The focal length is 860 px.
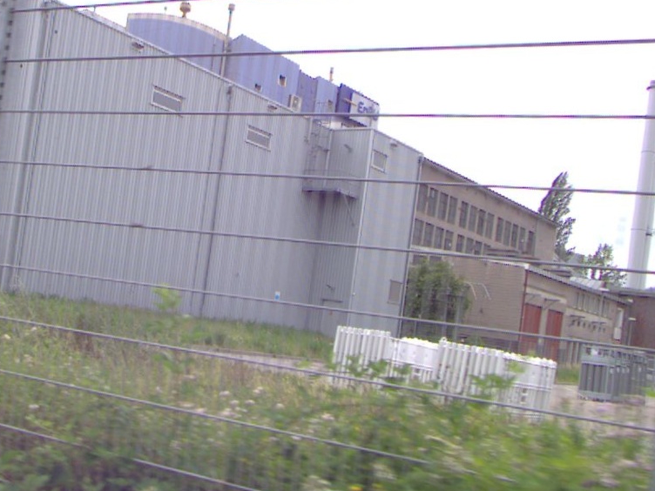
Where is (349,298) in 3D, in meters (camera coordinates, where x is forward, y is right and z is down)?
(50.00, 1.08, 2.93)

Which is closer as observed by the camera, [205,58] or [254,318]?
[205,58]

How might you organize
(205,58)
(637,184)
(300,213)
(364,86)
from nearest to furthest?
(637,184)
(364,86)
(205,58)
(300,213)

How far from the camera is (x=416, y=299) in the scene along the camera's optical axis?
78.3 m

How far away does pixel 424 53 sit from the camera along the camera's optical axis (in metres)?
2.69

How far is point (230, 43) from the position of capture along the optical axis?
296cm

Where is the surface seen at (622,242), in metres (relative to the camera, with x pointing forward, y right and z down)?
(2.46, 0.77, 0.00)

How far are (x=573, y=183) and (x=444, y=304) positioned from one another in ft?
251

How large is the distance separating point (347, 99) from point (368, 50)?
18cm

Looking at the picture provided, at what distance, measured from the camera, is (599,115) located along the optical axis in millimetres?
2456

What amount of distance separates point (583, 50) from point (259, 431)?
2.54 metres

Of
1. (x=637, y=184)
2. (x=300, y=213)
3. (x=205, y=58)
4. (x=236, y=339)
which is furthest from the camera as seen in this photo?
(x=300, y=213)

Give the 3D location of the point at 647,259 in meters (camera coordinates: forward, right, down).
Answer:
(2.50, 0.84, 0.04)

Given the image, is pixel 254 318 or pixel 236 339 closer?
pixel 236 339

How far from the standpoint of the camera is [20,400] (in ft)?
13.0

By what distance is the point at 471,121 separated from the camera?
263 centimetres

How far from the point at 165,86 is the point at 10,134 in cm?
76

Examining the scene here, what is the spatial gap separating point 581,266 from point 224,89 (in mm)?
1279

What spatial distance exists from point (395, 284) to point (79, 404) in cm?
5068

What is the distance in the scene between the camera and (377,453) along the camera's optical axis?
4602 mm

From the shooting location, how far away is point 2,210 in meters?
3.29

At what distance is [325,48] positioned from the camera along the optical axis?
2861 millimetres

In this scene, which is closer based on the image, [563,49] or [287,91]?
[563,49]
